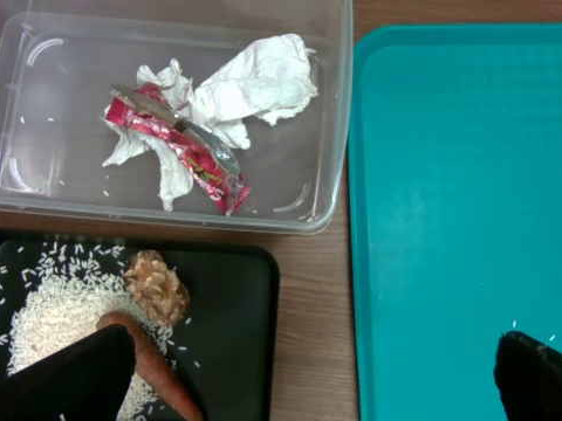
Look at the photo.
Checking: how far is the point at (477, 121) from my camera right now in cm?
35.2 cm
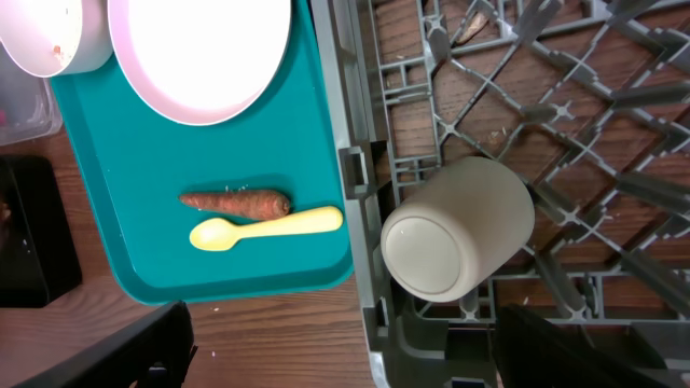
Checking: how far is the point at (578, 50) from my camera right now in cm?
22.9 cm
